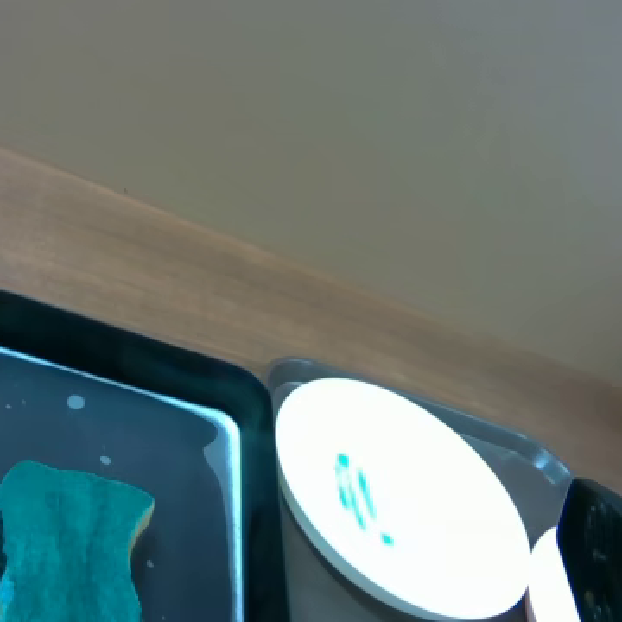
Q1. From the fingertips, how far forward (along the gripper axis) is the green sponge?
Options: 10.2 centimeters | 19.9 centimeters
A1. 10.2 centimeters

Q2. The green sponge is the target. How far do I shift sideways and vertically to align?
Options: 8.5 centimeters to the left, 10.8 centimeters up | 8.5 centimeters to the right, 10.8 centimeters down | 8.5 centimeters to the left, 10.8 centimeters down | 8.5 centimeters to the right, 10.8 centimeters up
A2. 8.5 centimeters to the left, 10.8 centimeters down

